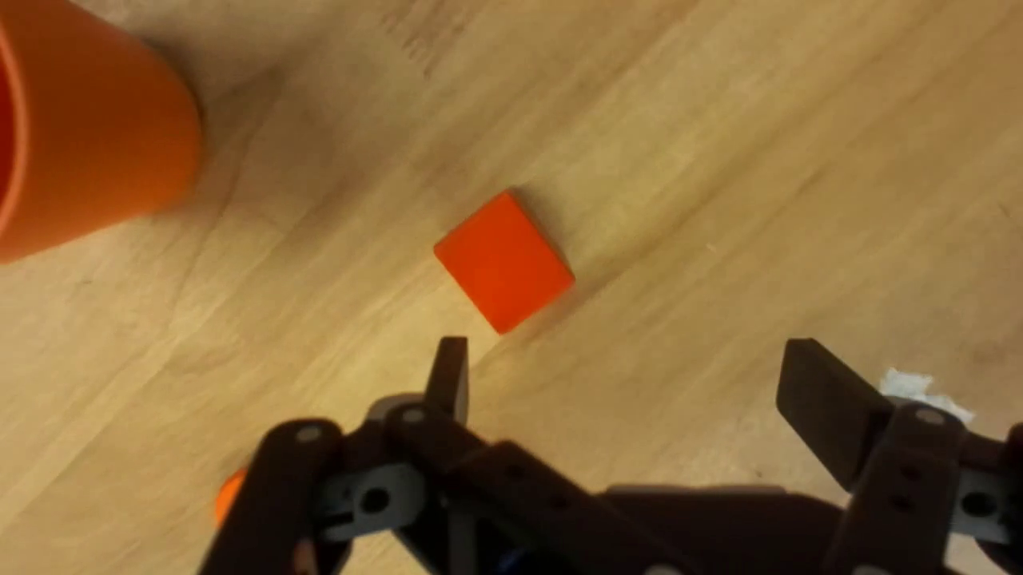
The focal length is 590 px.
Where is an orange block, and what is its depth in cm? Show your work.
Pixel: (505, 262)
Endpoints: (469, 216), (541, 309)
Apparent size = √((541 - 469)² + (309 - 216)²) = 118 px
Physical size ≈ 3.3 cm
Distance = focal length × physical size / apparent size = 590 × 3.3 / 118 = 16.5 cm
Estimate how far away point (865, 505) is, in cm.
8.3
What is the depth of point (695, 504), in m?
0.093
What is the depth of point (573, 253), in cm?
19.8
